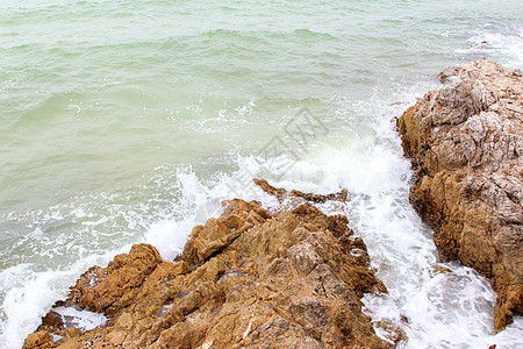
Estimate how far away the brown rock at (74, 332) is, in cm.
593.6
